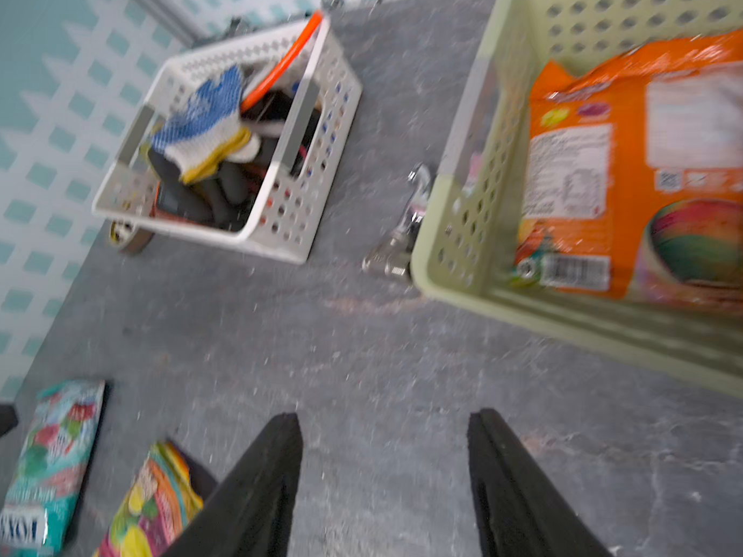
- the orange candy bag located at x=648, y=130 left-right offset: right 15.9 centimeters
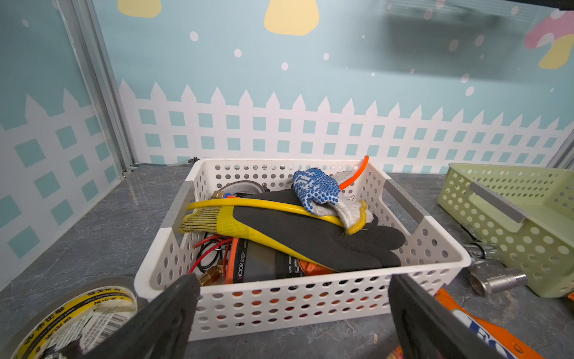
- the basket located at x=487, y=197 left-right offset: right 30.1 centimeters
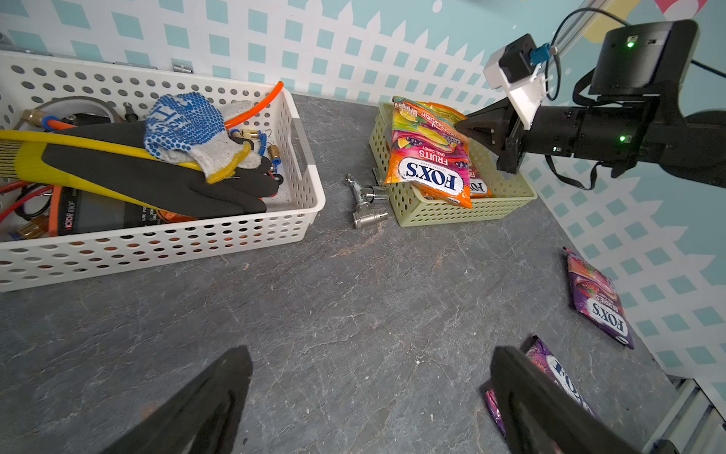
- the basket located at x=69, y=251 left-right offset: left 23.9 centimeters
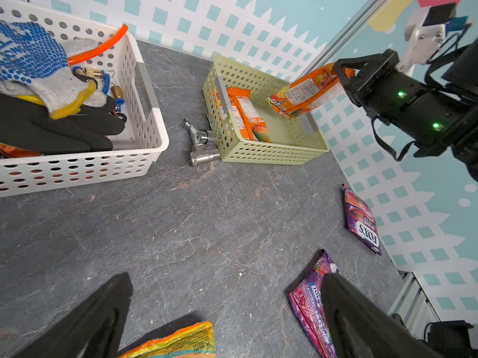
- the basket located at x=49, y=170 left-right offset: left 17.9 centimeters
